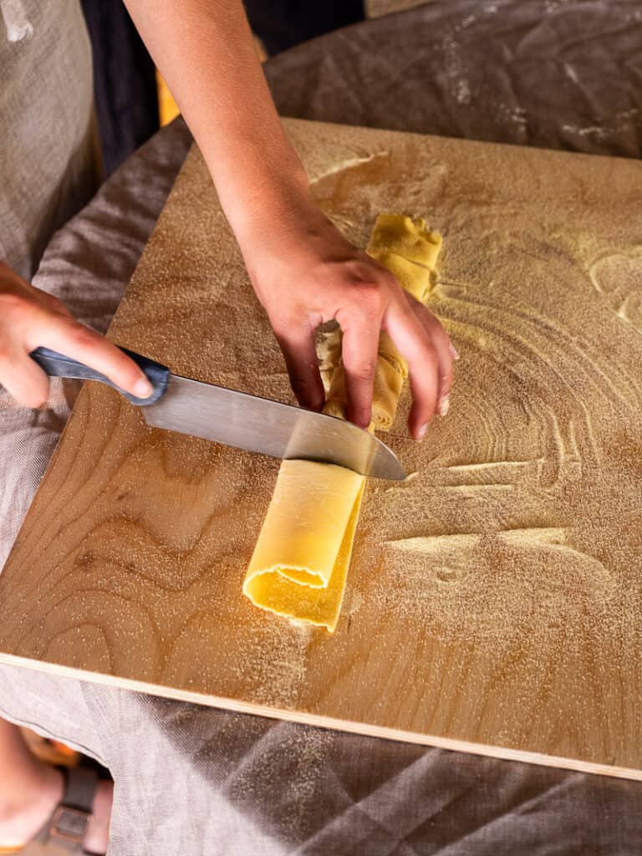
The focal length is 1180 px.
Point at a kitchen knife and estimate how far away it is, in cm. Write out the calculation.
Location: (240, 417)
Edges: (29, 355), (401, 468)
Size in pixels = sqrt((401 - 29)^2 + (468 - 355)^2) = 389 px
True size ≈ 25.6 cm
Distance = focal length * true size / size in pixels = 1180 * 25.6 / 389 = 77.7 cm
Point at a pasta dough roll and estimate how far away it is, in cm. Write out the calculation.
Location: (335, 491)
Edges: (281, 614), (415, 221)
Size in pixels = sqrt((415 - 281)^2 + (614 - 221)^2) = 415 px
True size ≈ 26.9 cm
Distance = focal length * true size / size in pixels = 1180 * 26.9 / 415 = 76.5 cm
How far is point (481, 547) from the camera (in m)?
0.781
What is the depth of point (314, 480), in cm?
77.2
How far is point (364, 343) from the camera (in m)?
0.760
